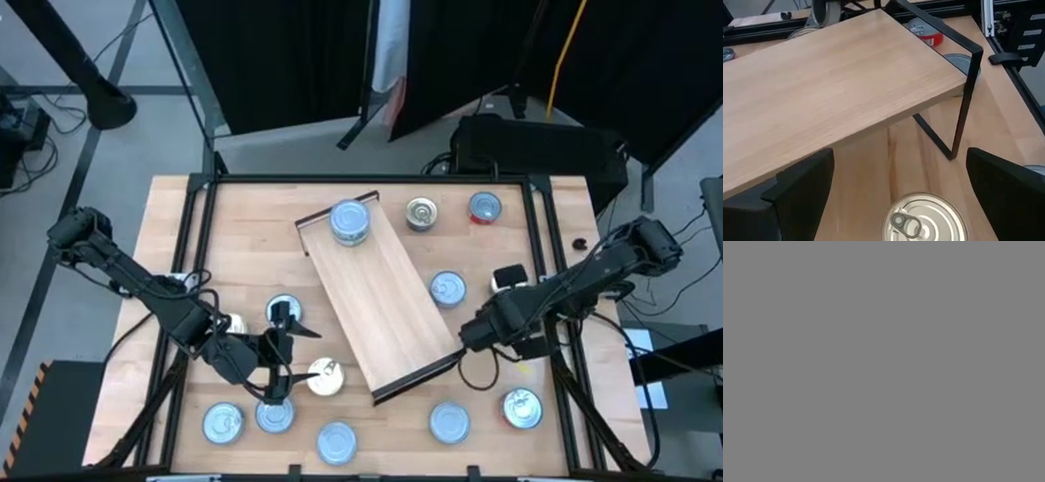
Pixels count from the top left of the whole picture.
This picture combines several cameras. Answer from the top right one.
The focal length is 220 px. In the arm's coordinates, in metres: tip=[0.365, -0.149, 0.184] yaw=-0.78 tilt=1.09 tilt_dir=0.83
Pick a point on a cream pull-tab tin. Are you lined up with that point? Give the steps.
Cream pull-tab tin: at (921, 217)
Spot straight below the gripper: (899, 197)
Error right in the picture ≈ 0.023 m
Error up in the picture ≈ 0.020 m (measured in the arm's xy plane; from this camera angle, the point appears below the landing spot)
Picture right, in the arm's axes = (cos(yaw), sin(yaw)) = (cos(-0.78), sin(-0.78)) = (0.711, -0.703)
Picture up, in the arm's axes = (-sin(yaw), cos(yaw)) = (0.703, 0.711)
Move = error right · picture right + error up · picture up = 0.023 · (0.711, -0.703) + 0.020 · (0.703, 0.711) = (0.030, -0.002) m
Target = tip + move = (0.365, -0.149) + (0.030, -0.002) = (0.395, -0.151) m
Distance to move = √(0.030² + (-0.002)²) = 0.030 m
Lined up (within 0.02 m)? 0.030 ≥ 0.02, so no
